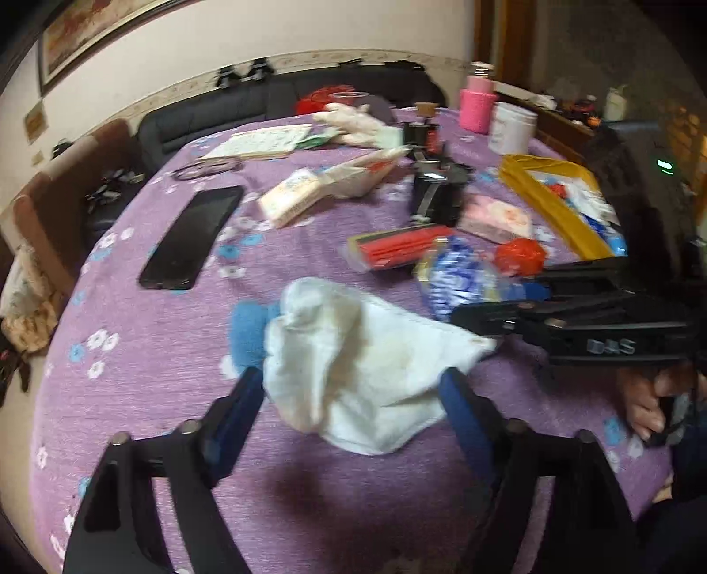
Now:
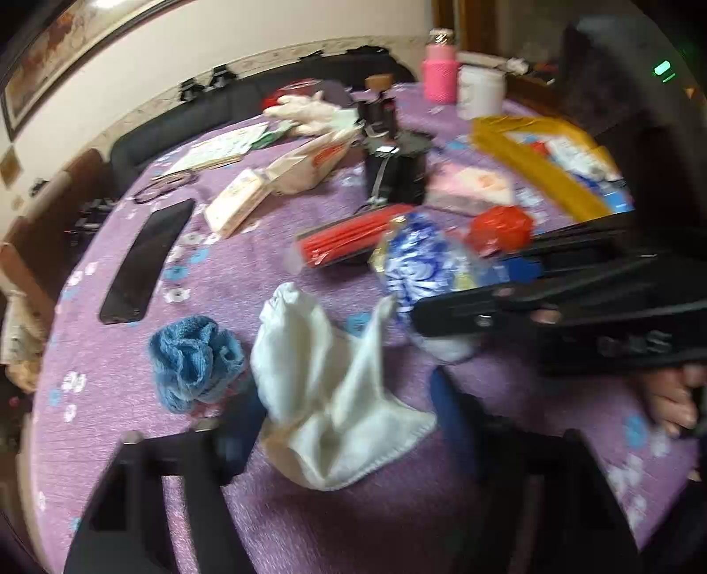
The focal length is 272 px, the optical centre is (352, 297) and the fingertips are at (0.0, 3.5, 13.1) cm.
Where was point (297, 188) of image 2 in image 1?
[347, 194]
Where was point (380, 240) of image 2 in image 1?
[425, 254]
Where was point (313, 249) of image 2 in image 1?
[375, 254]
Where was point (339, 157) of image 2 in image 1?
[385, 173]
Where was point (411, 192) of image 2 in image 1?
[448, 215]
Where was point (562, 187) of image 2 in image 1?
[573, 228]
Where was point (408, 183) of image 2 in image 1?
[447, 208]
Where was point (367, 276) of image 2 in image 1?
[411, 281]
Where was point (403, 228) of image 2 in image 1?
[446, 248]
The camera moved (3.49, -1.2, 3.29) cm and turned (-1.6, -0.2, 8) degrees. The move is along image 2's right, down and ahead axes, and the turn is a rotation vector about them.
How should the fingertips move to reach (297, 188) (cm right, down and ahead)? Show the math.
In image 1: (347, 194)
Lens distortion: too large to triangulate
Estimated depth ≈ 25.3 cm
Right of the camera ≈ -5.5 cm
Down from the camera ≈ -10.9 cm
From the fingertips = (right, down, depth) − fingertips = (-5.5, -10.9, 25.3) − (0.0, 3.5, 13.1) = (-5.5, -14.4, 12.2) cm
Between the fingers? no
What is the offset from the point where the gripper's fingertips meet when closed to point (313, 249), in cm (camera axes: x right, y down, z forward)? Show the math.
In image 1: (375, 254)
Lens distortion: small
Without the rotation = (375, 254) rotated by (1.6, 0.2, -8) degrees = (369, 243)
Parallax in x = 369 − 313 = 56 px
Pixels from centre = 369 − 352 = 17 px
Depth = (focal length × move right − pixels from centre × move ahead) ÷ parallax = (272 × 3.49 − 17 × 3.29) ÷ 56 = (949.28 − 55.93) ÷ 56 = 893.35 ÷ 56 = 16.0 cm
Right of the camera = (x − centre x) × depth ÷ focal length = (313 − 352) × 16.0 ÷ 272 = -2.3 cm
Down from the camera = (y − centre y) × depth ÷ focal length = (249 − 297) × 16.0 ÷ 272 = -2.8 cm
From the fingertips = (right, down, depth) − fingertips = (-2.3, -2.8, 16.0) − (0.0, 3.5, 13.1) = (-2.3, -6.3, 2.9) cm
Between the fingers? no
